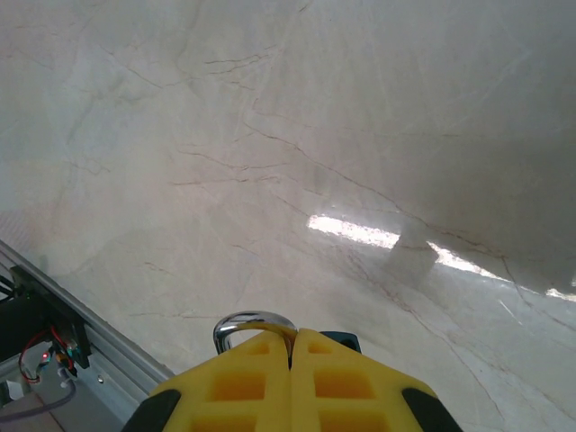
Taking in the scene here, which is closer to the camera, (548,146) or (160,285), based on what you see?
(548,146)

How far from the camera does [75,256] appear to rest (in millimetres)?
328

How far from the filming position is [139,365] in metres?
0.305

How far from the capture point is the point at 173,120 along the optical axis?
0.177 metres

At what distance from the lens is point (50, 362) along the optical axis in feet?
1.607

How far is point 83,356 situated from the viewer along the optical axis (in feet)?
1.268

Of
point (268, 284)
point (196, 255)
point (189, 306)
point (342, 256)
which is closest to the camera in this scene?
point (342, 256)

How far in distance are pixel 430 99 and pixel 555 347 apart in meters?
0.080

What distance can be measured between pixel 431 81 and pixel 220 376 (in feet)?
0.307

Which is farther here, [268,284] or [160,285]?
[160,285]

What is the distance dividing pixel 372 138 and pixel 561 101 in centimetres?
4.9

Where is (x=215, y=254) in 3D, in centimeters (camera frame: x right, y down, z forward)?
(-3.6, 2.0, 18.9)

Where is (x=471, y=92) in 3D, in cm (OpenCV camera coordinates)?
(5.0, -3.4, 9.4)

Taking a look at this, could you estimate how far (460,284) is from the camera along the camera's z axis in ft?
0.367

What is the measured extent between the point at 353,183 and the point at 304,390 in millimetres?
78

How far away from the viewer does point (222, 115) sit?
0.508ft

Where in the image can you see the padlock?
(252, 316)

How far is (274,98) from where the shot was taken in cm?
13.5
